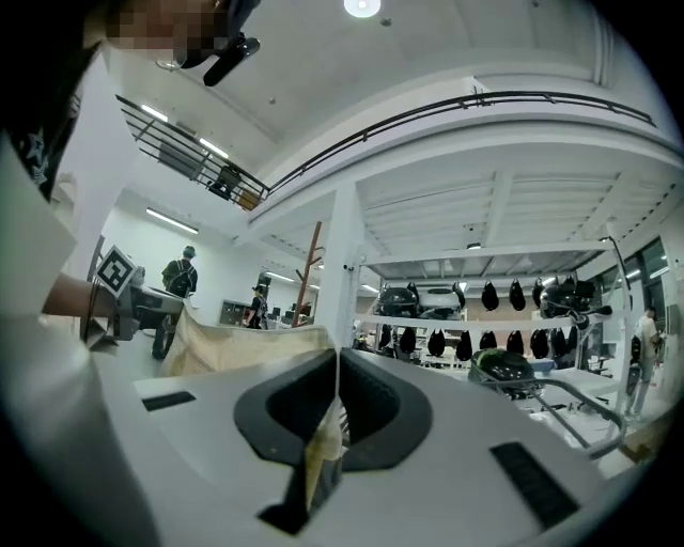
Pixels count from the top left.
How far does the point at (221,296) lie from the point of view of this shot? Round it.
It's about 355 centimetres away.
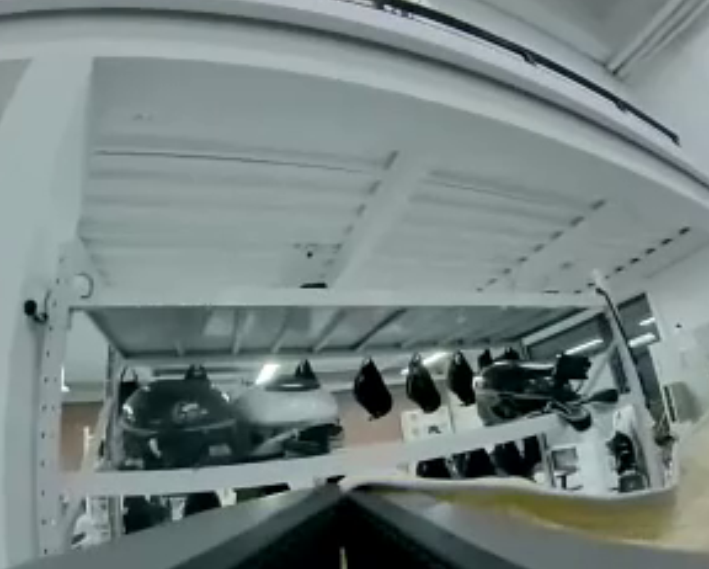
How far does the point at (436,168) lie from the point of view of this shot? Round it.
It's about 227 centimetres away.
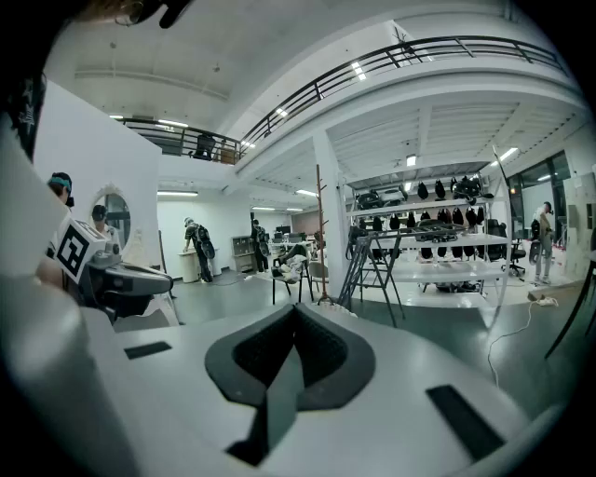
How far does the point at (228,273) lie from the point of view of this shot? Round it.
It's about 388 centimetres away.
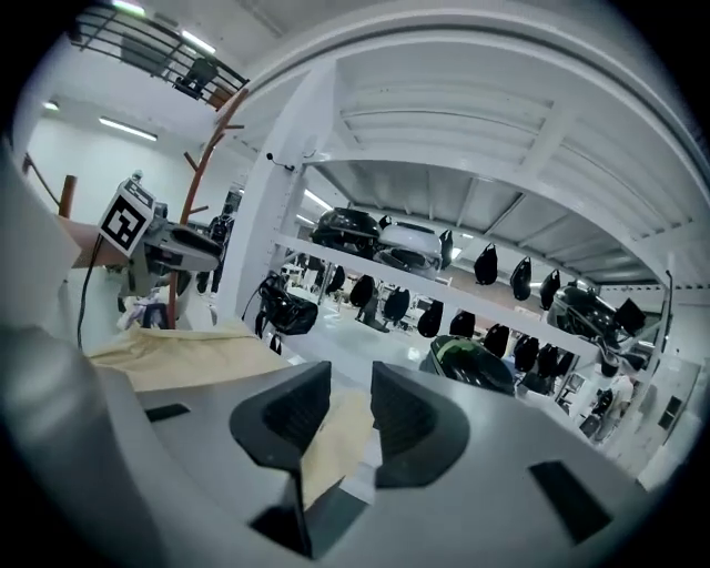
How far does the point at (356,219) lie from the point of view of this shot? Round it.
It's about 73 centimetres away.
